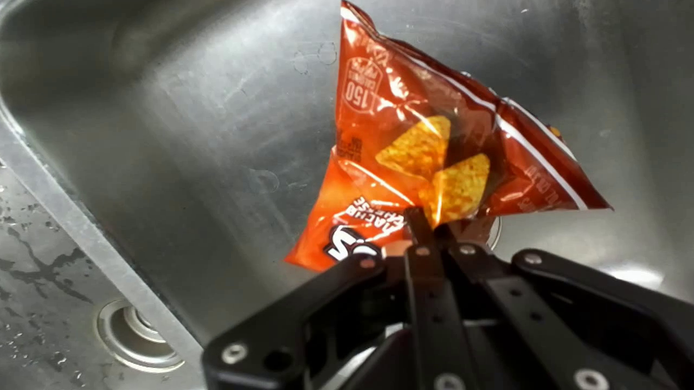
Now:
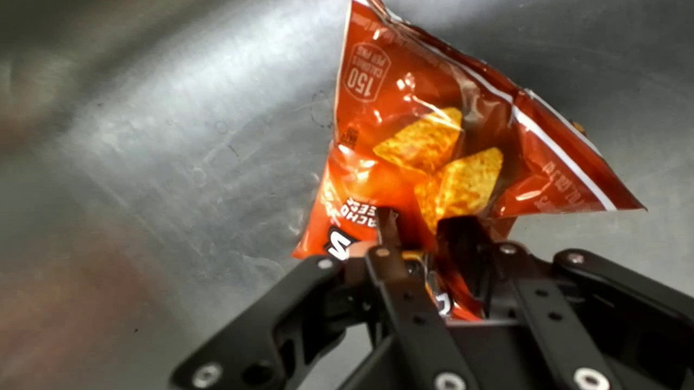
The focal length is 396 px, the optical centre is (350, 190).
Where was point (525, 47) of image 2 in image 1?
[415, 20]
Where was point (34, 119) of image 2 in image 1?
[121, 71]
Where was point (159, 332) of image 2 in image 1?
[197, 215]
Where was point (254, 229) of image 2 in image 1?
[258, 148]
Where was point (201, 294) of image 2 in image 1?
[222, 197]
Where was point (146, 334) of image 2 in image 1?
[190, 213]
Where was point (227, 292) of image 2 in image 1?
[239, 195]
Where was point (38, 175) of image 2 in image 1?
[123, 106]
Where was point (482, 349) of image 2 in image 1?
on the gripper
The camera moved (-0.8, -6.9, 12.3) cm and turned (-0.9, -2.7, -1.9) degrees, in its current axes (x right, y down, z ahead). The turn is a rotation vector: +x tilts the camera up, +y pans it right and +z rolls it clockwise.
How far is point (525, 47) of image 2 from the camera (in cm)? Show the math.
In image 1: (415, 20)
Lens distortion: small
With the camera's turn undone = (415, 20) rotated by (0.9, 2.7, 1.9) degrees = (441, 14)
Parallax in x = 441 - 525 = -84 px
Pixels from centre = 441 - 350 = 91 px
Depth = (focal length · move right - pixels from centre · move ahead) / parallax = (396 · (-0.8) - 91 · 12.3) / (-84) = (-316.8 - 1119.3) / (-84) = -1436.1 / (-84) = 17.1 cm
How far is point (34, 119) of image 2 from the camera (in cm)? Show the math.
In image 1: (121, 71)
Lens distortion: small
With the camera's turn undone = (121, 71) rotated by (0.9, 2.7, 1.9) degrees = (148, 60)
Parallax in x = 148 - 34 = 114 px
Pixels from centre = 148 - 350 = -202 px
Depth = (focal length · move right - pixels from centre · move ahead) / parallax = (396 · (-0.8) - (-202) · 12.3) / 114 = (-316.8 - (-2484.6)) / 114 = 2167.8 / 114 = 19.0 cm
